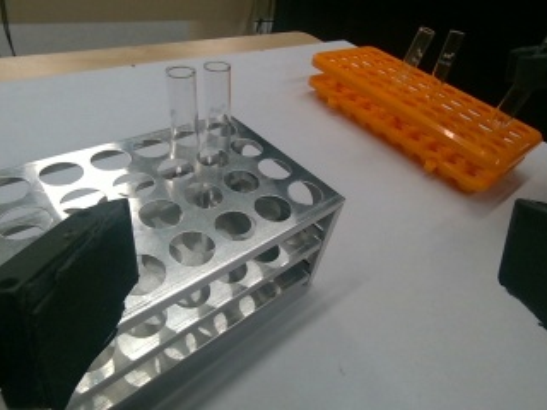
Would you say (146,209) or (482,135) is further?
(482,135)

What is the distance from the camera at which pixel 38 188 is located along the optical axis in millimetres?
162

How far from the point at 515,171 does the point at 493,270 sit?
186 mm

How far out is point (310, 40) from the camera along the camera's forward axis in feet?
2.276

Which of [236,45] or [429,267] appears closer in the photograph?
[429,267]

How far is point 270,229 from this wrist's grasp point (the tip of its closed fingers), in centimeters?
6.2

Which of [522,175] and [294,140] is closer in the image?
[294,140]

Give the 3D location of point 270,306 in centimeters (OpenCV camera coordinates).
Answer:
(-0.1, 6.2, 22.7)

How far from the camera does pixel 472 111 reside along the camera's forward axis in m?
0.402

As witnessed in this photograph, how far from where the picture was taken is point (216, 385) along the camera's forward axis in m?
0.187

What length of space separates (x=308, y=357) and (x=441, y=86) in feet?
1.209

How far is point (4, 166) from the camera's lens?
27.4 centimetres

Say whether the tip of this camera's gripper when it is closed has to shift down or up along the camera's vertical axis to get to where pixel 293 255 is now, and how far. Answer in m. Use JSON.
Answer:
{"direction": "down", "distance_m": 0.025}

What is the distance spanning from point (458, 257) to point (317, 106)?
0.782 feet

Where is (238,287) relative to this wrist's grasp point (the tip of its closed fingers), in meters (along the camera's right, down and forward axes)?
(-0.028, 0.038, 0.070)

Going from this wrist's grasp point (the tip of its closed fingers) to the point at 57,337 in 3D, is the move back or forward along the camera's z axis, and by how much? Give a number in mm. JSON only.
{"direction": "back", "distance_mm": 49}

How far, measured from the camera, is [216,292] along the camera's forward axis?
17.6 centimetres

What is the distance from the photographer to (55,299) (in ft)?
0.202

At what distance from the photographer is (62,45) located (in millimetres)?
1425

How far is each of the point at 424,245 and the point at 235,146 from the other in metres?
0.176

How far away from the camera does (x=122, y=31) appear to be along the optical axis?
5.059 ft

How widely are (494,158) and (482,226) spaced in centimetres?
6.2

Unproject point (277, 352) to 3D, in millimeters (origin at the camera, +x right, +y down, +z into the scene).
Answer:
(3, 82, 206)

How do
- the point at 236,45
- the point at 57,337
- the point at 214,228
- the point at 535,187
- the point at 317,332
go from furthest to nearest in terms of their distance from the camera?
the point at 236,45
the point at 535,187
the point at 317,332
the point at 214,228
the point at 57,337

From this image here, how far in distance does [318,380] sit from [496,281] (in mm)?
171

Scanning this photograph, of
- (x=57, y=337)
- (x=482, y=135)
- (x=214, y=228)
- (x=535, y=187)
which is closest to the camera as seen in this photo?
(x=57, y=337)

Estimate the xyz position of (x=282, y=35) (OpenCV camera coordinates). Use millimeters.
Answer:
(18, -317, 690)
